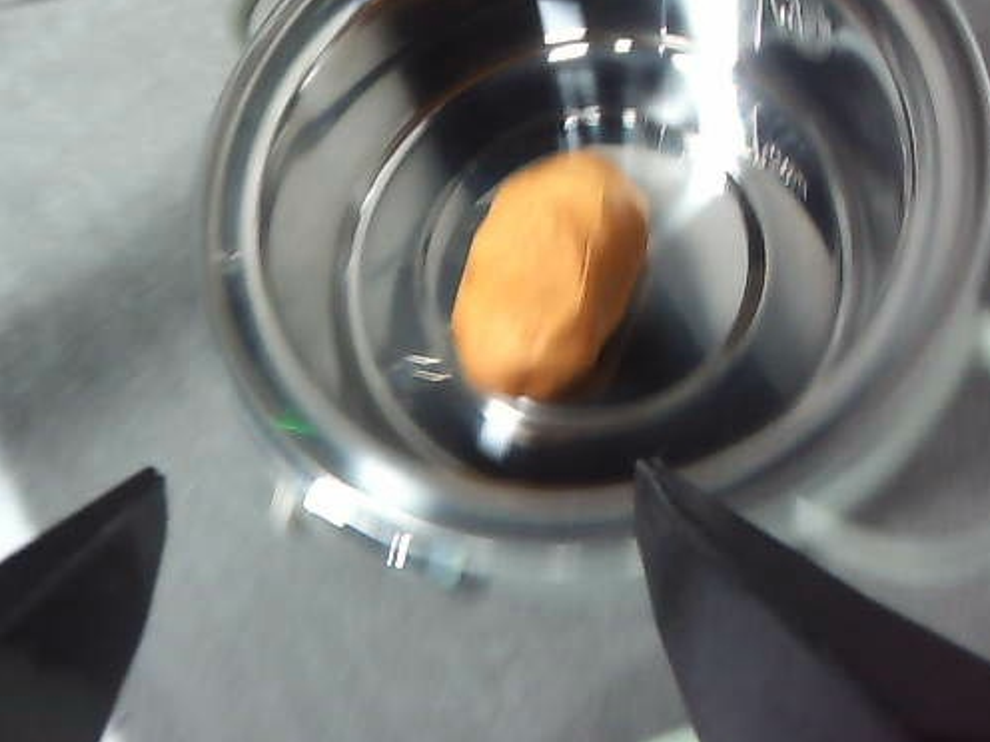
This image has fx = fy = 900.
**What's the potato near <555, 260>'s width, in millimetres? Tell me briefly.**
The true width of the potato near <555, 260> is 58mm.

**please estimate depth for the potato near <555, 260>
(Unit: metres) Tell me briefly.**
The potato near <555, 260> is at a depth of 0.295m.

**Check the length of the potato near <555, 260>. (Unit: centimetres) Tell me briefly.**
The object referred to as the potato near <555, 260> is roughly 8.9cm long.

